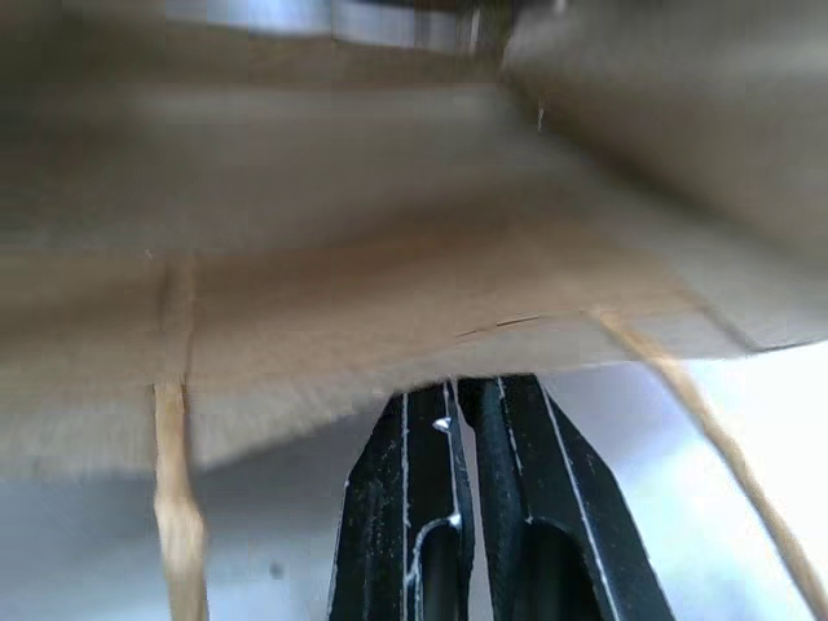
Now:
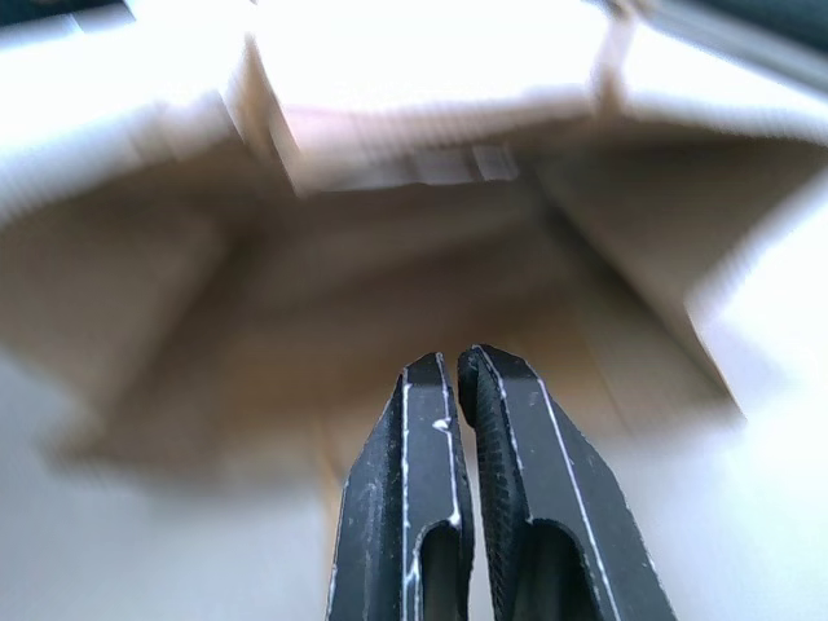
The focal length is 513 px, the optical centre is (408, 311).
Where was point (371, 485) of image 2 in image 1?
on the gripper
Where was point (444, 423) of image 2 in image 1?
on the gripper
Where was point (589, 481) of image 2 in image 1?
on the gripper
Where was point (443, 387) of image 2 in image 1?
on the gripper
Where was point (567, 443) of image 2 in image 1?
on the gripper
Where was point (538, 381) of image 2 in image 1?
on the gripper
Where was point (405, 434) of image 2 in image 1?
on the gripper
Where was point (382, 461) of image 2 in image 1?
on the gripper
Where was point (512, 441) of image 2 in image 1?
on the gripper
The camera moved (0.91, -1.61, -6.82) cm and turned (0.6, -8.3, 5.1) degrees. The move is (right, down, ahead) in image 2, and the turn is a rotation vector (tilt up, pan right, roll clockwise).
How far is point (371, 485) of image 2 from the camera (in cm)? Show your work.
Match in image 1: it moves with the camera, so can't triangulate
Estimated depth ≈ 6.3 cm
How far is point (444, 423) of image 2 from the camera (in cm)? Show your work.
Match in image 1: it moves with the camera, so can't triangulate
Estimated depth ≈ 7.0 cm
